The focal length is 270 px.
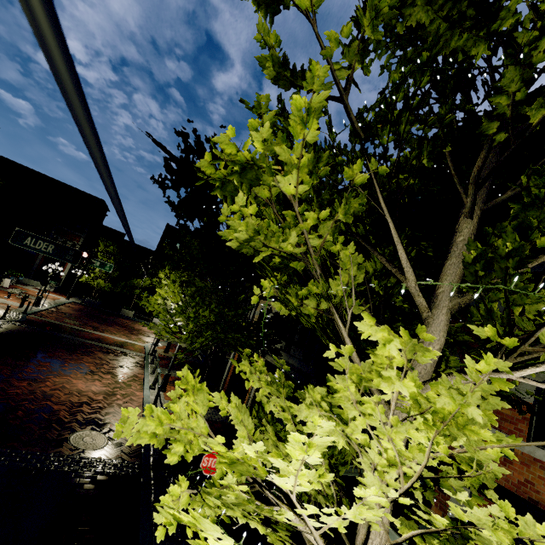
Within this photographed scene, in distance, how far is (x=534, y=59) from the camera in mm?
2133

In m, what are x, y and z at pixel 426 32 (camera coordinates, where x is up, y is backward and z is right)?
(2.15, -2.45, 1.38)

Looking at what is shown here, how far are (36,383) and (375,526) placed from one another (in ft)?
40.9

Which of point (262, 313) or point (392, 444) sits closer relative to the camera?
point (392, 444)

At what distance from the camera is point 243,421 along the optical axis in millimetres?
2764

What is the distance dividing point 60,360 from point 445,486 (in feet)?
52.2

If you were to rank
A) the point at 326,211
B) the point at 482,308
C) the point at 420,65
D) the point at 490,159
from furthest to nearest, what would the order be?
the point at 482,308 → the point at 490,159 → the point at 420,65 → the point at 326,211

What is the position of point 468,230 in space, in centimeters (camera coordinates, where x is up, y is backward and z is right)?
(43, -281, 202)

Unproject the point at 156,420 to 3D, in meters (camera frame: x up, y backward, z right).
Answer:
(-1.17, -2.16, -0.92)

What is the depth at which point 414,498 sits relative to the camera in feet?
19.6

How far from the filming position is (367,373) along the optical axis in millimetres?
1944

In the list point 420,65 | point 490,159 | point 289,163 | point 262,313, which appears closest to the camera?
point 289,163

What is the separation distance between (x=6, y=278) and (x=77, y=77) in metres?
33.3

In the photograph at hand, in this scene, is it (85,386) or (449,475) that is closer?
(449,475)

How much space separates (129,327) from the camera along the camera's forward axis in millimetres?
26422

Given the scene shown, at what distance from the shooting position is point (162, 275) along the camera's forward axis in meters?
21.7

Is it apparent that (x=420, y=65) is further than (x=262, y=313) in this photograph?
No

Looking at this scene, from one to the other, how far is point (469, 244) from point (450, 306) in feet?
2.83

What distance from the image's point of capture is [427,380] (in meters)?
2.64

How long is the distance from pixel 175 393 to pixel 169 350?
66.4ft

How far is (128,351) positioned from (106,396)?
25.9 ft

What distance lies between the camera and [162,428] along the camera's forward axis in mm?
2148

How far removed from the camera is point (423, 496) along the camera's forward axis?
5.87 meters
